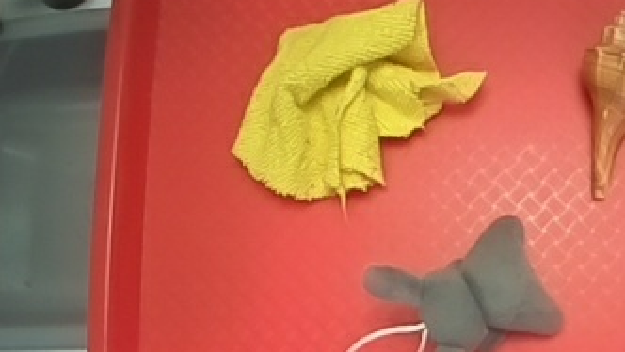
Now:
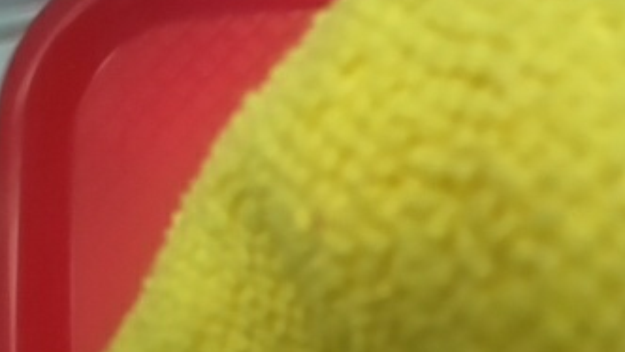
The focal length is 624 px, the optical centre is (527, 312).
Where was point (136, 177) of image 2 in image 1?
[199, 7]
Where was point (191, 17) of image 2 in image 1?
out of view
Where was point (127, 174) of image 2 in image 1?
[193, 5]
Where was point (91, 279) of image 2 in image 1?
[167, 65]
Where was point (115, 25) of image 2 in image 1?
out of view
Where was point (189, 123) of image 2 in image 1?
out of view
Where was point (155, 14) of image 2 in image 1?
out of view
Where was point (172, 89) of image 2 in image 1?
out of view
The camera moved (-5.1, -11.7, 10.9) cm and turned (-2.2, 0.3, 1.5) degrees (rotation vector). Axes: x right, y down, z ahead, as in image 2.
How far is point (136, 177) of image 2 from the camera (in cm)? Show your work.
Same point in image 1: (199, 7)
Lens distortion: too large to triangulate
Depth ~ 17.7 cm
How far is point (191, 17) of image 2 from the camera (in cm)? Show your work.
Same point in image 1: out of view, so can't triangulate
Depth ~ 17.8 cm
